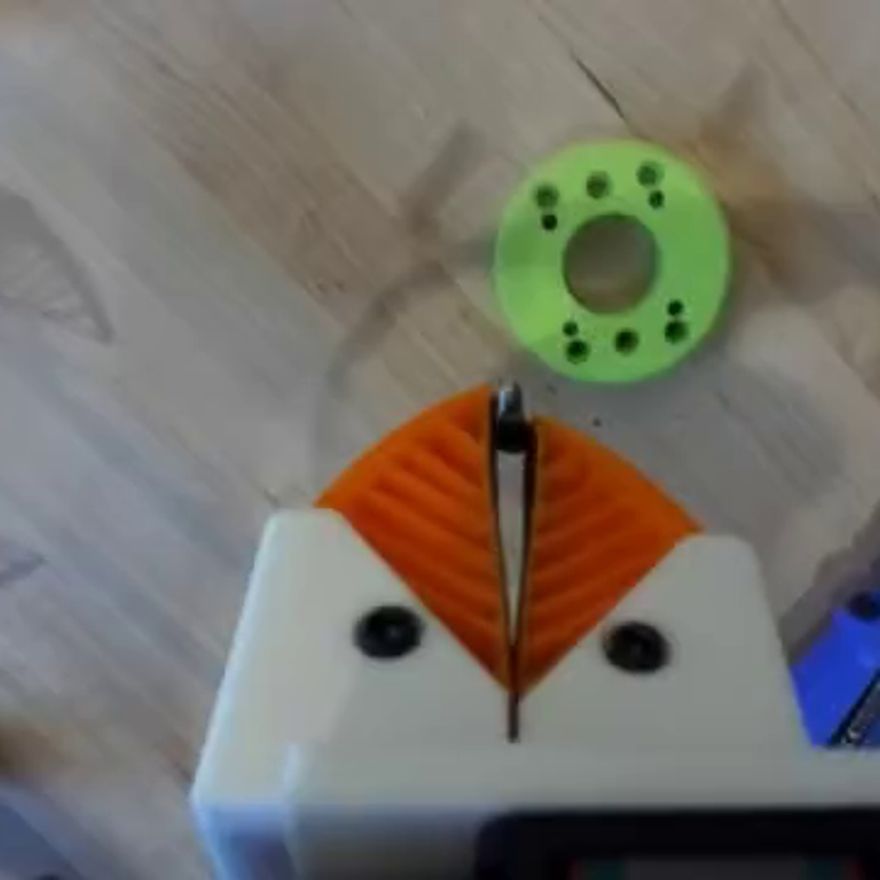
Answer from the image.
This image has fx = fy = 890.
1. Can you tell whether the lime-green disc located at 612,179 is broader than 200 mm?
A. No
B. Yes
A. No
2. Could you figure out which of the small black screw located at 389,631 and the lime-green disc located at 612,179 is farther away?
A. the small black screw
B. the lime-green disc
B. the lime-green disc
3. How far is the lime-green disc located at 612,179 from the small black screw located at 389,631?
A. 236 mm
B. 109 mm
A. 236 mm
